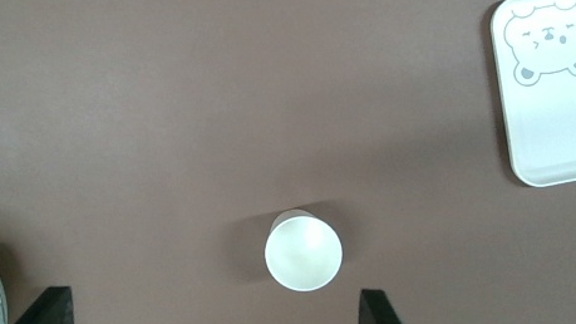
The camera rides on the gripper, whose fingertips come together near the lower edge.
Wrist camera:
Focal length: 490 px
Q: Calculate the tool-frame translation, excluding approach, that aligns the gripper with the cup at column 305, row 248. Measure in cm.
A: 7.0 right and 8.4 down
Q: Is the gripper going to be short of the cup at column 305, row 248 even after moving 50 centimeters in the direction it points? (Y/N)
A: N.
